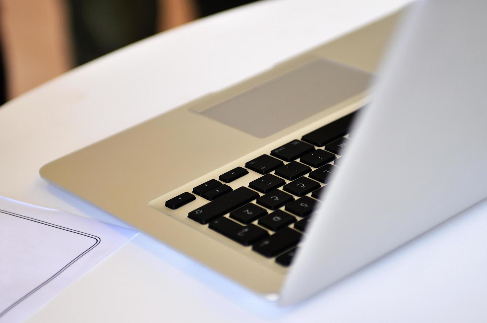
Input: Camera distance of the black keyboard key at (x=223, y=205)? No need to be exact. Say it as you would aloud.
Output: fifty-three centimetres
